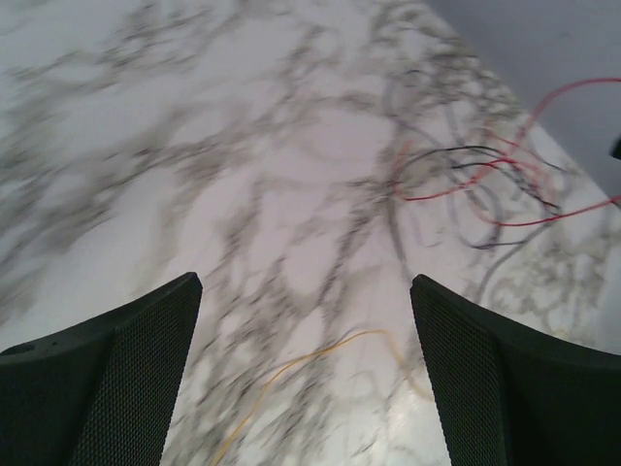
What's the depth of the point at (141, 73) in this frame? From the lens, the point at (141, 73) is about 0.350m away.
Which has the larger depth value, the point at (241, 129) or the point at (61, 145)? Between the point at (61, 145) and the point at (241, 129), the one that lies farther from the camera is the point at (241, 129).
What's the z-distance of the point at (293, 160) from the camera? In camera coordinates, the point at (293, 160) has a depth of 0.376m.
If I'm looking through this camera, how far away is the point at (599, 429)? The distance between the camera and the point at (599, 429) comes out to 0.057m.
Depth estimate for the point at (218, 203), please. The distance between the camera and the point at (218, 203) comes out to 0.338m.
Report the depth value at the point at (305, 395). Measured from the camera, the point at (305, 395) is 0.315m away.
